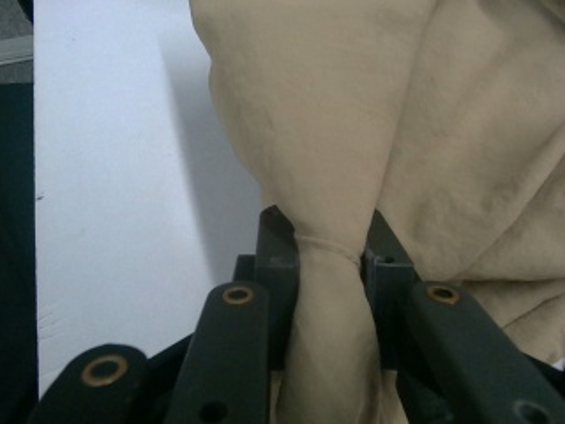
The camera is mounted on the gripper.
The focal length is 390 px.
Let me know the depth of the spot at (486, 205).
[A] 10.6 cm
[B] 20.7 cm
[A]

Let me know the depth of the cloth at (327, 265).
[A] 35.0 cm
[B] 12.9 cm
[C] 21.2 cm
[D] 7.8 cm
[D]

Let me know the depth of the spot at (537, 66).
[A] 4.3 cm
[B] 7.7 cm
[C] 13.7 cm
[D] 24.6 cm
[C]

